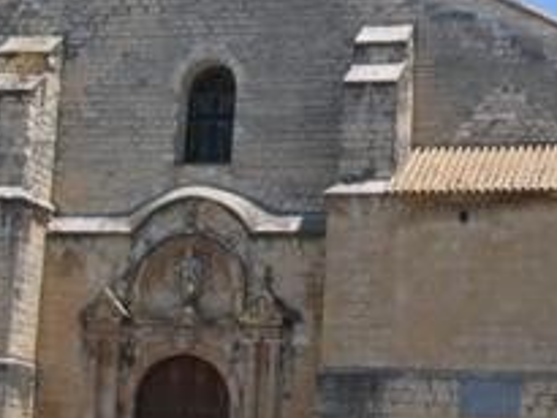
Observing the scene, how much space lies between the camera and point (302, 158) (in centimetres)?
2428

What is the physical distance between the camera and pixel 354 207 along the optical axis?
22.8 m

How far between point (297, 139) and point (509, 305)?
4.58m

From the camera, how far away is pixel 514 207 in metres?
22.2

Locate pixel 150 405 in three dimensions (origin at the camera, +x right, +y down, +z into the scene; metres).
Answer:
(-2.00, 3.11, 24.34)

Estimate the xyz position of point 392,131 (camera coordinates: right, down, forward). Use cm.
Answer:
(174, -118, 2289)

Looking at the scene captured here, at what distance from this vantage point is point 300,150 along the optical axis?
79.8 feet

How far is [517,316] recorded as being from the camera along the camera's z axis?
2207cm

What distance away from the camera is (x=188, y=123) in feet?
83.5

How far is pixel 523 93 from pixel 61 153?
779 cm

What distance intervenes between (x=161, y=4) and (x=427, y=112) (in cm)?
505

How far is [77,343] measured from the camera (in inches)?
967

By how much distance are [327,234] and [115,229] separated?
376cm

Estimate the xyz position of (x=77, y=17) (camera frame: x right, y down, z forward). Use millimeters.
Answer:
(-3443, -3297, 26133)

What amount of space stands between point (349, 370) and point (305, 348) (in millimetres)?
1250

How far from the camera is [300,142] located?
79.9 ft

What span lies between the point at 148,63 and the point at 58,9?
6.73 feet

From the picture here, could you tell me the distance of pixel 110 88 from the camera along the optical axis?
25.6 meters
